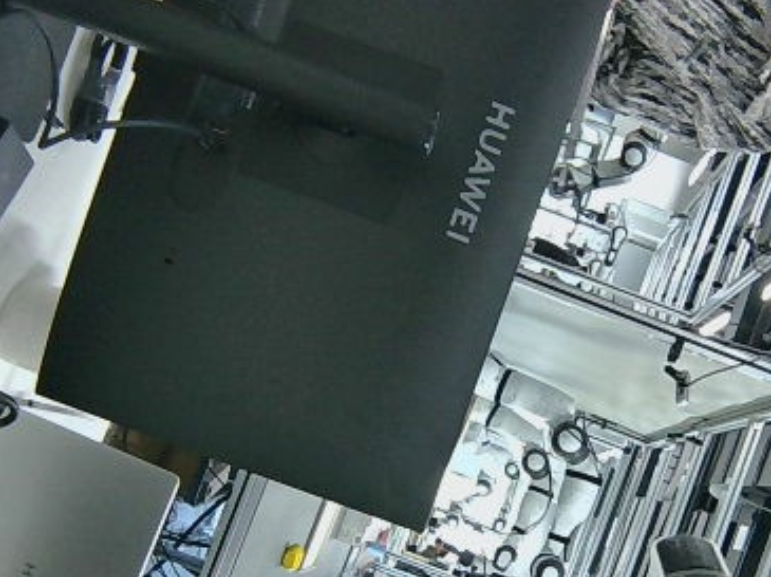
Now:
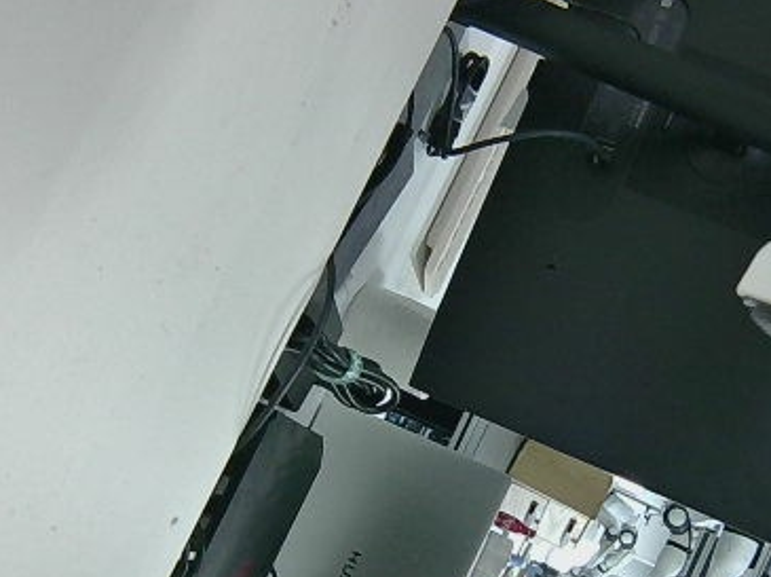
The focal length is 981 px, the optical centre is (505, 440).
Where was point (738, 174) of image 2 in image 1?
[352, 153]
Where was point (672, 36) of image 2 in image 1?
[278, 10]
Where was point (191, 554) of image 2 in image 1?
out of view
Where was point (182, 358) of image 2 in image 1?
out of view
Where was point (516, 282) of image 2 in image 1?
[134, 278]
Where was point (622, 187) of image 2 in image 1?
[235, 172]
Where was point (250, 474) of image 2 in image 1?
out of view
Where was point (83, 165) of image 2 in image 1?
out of view
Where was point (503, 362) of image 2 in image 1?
[128, 363]
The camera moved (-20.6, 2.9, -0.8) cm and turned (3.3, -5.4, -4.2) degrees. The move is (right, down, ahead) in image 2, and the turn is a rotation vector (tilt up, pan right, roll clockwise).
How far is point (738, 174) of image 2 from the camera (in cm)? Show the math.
Same point in image 1: (352, 153)
Lens distortion: small
Without the rotation = (352, 153) rotated by (-3.3, 5.4, 4.2) degrees = (466, 209)
Shift in x = 466 - 738 = -272 px
Pixels from centre = 466 - 505 = -39 px
Depth = (focal length * move right - pixels from centre * move ahead) / shift = (981 * (-20.6) - (-39) * (-0.8)) / (-272) = (-20208.6 - 31.2) / (-272) = -20239.8 / (-272) = 74.4 cm
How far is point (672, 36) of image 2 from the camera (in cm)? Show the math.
Same point in image 1: (278, 10)
Lens distortion: small
Without the rotation = (278, 10) rotated by (-3.3, 5.4, 4.2) degrees = (406, 70)
Shift in x = 406 - 672 = -266 px
Pixels from centre = 406 - 505 = -99 px
Depth = (focal length * move right - pixels from centre * move ahead) / shift = (981 * (-20.6) - (-99) * (-0.8)) / (-266) = (-20208.6 - 79.2) / (-266) = -20287.8 / (-266) = 76.3 cm
